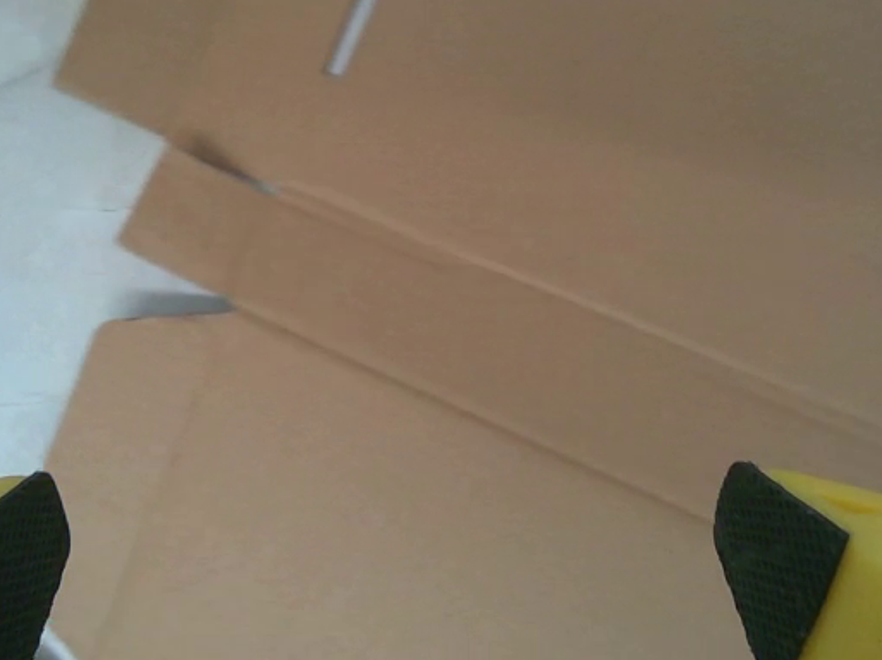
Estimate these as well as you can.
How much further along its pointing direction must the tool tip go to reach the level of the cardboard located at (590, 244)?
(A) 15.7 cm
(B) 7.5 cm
(A) 15.7 cm

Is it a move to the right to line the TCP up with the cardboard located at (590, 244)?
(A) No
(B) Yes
(B) Yes

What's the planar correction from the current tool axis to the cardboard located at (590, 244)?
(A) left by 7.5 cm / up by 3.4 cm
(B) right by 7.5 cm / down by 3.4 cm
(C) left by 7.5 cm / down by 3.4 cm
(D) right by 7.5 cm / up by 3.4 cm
(B) right by 7.5 cm / down by 3.4 cm

